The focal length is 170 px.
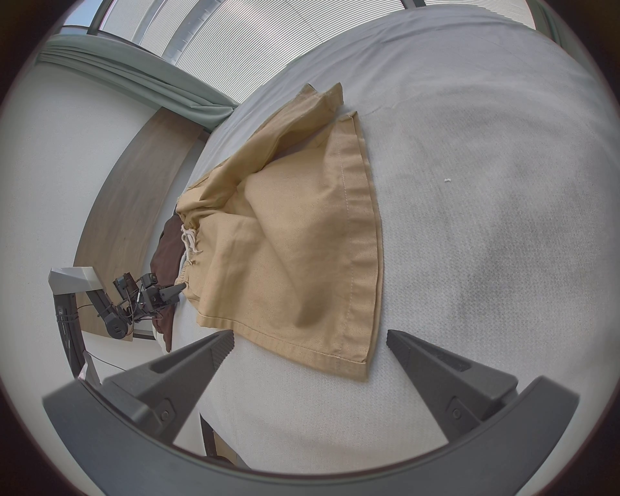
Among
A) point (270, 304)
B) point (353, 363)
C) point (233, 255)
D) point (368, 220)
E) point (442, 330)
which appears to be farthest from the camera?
point (233, 255)

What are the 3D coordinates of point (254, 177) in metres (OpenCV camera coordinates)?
(-0.070, -0.091, 0.199)

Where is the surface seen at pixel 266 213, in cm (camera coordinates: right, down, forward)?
(-4.1, -3.4, 15.8)

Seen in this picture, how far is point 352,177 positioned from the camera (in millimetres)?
128

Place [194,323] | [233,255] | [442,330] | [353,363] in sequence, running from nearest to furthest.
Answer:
[442,330]
[353,363]
[233,255]
[194,323]

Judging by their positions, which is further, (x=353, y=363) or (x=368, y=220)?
(x=368, y=220)

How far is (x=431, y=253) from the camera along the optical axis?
8.6cm

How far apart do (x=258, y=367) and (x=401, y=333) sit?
14.0cm

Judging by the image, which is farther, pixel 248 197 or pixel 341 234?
pixel 248 197

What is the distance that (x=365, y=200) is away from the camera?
0.121m

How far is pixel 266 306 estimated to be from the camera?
0.162m

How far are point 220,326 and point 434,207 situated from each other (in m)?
0.232

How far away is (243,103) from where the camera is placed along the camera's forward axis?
79.6 centimetres

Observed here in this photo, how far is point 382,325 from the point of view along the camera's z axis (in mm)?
93

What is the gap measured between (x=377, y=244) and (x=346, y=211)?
0.033 metres

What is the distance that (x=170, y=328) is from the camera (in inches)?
14.29

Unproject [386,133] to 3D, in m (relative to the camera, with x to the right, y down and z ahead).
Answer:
(0.073, -0.108, 0.129)

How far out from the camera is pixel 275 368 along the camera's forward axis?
131 mm

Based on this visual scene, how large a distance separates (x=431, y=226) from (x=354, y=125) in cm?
12.5

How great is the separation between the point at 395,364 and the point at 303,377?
2.85 inches

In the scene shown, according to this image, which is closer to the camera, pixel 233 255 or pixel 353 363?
pixel 353 363

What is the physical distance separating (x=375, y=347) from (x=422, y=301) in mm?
40

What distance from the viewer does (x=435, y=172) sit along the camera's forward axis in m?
0.095
